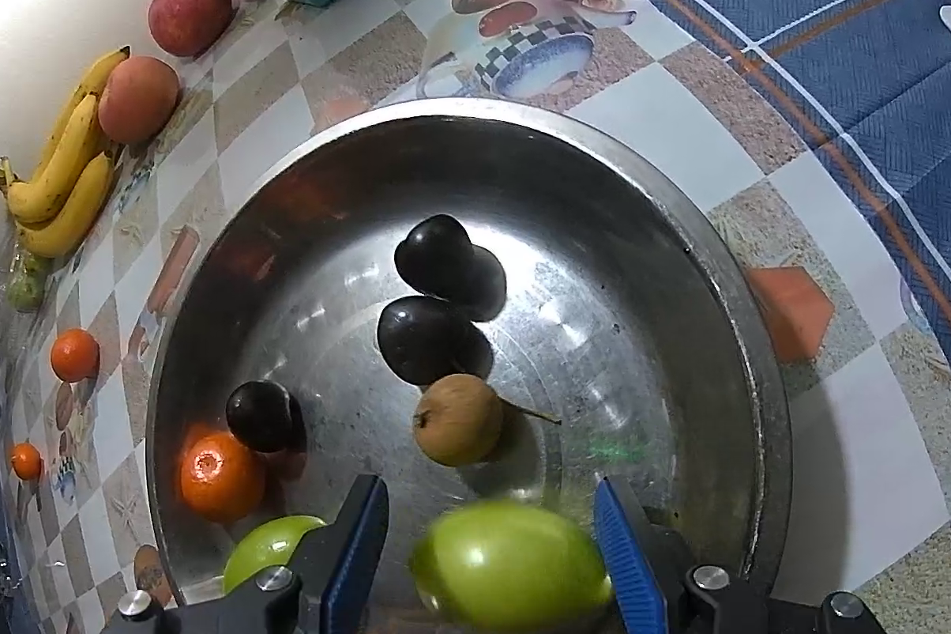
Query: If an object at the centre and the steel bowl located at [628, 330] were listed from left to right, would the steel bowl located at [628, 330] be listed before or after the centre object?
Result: after
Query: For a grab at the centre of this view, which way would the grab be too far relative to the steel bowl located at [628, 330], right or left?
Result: left
